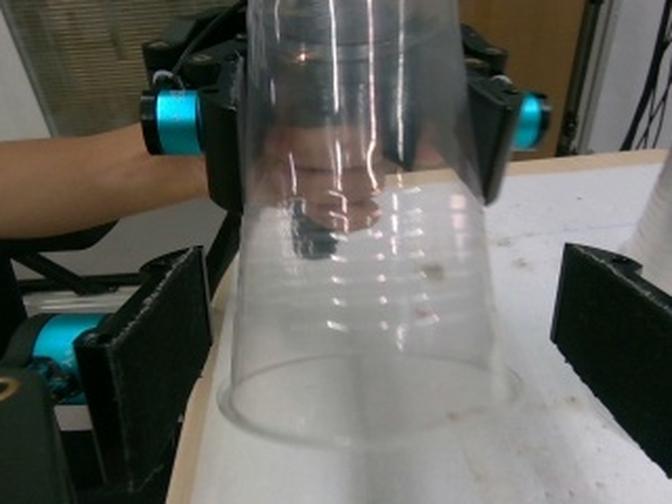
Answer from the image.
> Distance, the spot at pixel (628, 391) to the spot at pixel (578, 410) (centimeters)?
20.4 cm
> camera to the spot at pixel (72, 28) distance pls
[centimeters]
169.0 cm
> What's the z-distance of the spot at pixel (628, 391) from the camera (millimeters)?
76 mm
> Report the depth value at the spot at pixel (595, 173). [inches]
20.4 in
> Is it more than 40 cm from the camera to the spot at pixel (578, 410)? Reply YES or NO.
NO
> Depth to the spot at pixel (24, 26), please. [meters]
1.656 m
